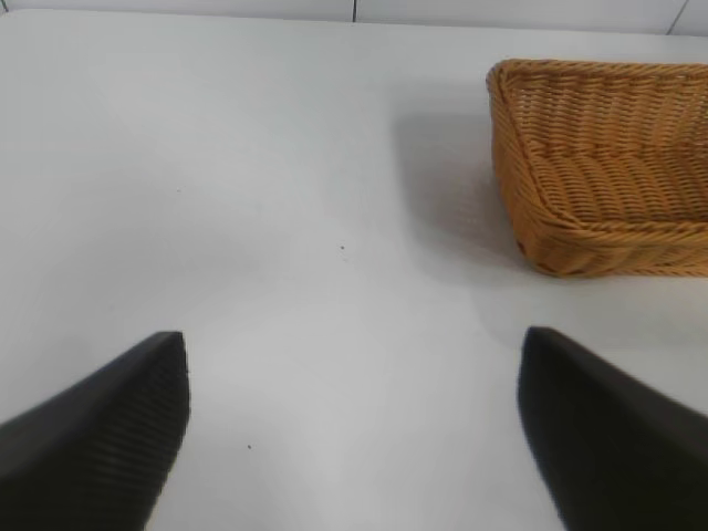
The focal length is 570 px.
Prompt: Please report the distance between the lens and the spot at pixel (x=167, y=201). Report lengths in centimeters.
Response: About 47.0 cm

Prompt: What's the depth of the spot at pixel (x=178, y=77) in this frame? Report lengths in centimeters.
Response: About 57.3 cm

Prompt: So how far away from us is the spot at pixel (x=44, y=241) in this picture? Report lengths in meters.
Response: About 0.435 m

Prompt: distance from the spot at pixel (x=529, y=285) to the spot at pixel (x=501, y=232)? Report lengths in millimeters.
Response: About 55 mm

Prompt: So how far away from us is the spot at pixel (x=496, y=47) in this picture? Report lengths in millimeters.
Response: About 660 mm

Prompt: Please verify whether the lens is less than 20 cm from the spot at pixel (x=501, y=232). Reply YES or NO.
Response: NO

